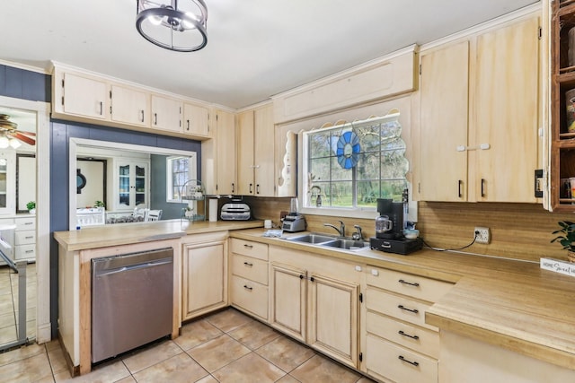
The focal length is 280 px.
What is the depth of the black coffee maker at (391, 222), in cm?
208.0
